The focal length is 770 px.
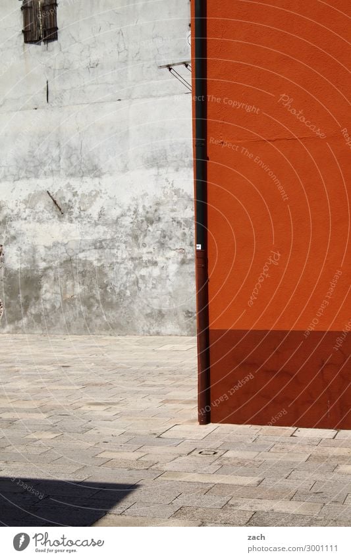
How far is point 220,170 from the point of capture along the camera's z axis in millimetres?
7371

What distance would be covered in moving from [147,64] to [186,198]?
275cm

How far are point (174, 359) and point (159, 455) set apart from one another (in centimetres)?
582

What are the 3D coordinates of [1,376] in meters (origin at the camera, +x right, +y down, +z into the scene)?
(-2.47, 1.38, 10.98)

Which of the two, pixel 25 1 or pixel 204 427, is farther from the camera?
pixel 25 1

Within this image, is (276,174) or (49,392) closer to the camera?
(276,174)

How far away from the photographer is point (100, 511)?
4918 millimetres

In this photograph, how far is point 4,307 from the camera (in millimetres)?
16641

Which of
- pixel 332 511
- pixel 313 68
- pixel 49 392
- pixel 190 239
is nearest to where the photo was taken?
pixel 332 511

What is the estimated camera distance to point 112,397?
9070 millimetres

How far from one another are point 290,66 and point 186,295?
320 inches

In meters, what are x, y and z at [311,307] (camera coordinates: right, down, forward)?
(1.25, 0.25, 7.08)

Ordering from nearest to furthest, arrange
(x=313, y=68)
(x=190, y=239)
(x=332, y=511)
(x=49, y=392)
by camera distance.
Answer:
(x=332, y=511) < (x=313, y=68) < (x=49, y=392) < (x=190, y=239)

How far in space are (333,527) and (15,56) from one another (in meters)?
14.1

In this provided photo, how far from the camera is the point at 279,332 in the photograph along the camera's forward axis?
23.6 ft

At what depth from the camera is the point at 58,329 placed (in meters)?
16.1

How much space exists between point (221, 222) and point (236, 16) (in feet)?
6.40

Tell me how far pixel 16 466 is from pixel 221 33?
4369 mm

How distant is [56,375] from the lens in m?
10.9

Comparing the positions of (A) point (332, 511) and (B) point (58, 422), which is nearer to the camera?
(A) point (332, 511)

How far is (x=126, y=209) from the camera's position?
15430 millimetres

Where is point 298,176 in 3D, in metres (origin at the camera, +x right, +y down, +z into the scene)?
(1.14, -0.95, 7.16)

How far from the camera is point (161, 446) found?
6.64m
